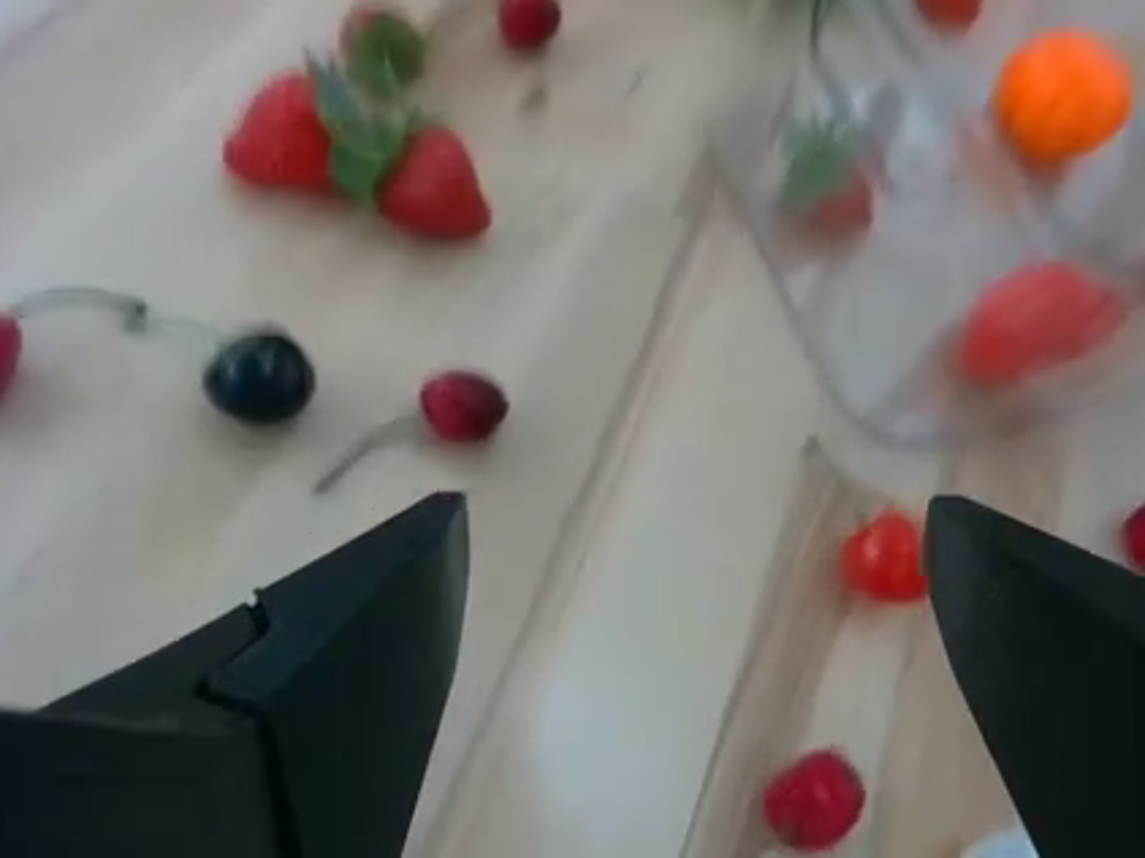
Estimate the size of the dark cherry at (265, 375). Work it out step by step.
Physical size ~ 2.3 cm
Endpoints: (227, 414), (296, 345)
Size in the image = sqrt((296 - 227)**2 + (414 - 345)**2) = 98 px
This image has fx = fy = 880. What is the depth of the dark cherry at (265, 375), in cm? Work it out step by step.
Depth = focal length * physical size / size in the image = 880 * 2.3 / 98 = 20.7 cm
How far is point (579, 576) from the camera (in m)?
0.22
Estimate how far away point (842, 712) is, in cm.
21.9
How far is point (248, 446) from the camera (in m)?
0.21
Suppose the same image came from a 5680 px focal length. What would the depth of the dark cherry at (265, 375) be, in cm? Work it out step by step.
Depth = focal length * physical size / size in the image = 5680 * 2.3 / 98 = 133.3 cm
